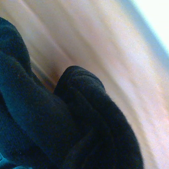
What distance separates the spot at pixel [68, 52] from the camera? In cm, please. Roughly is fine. 22 cm.
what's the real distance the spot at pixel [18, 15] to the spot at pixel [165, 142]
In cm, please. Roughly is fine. 34 cm.
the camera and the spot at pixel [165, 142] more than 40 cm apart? Nope.
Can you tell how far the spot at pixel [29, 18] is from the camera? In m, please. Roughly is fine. 0.22 m.
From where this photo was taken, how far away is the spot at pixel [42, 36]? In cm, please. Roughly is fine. 23 cm.
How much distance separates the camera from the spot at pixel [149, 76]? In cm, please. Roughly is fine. 20 cm.
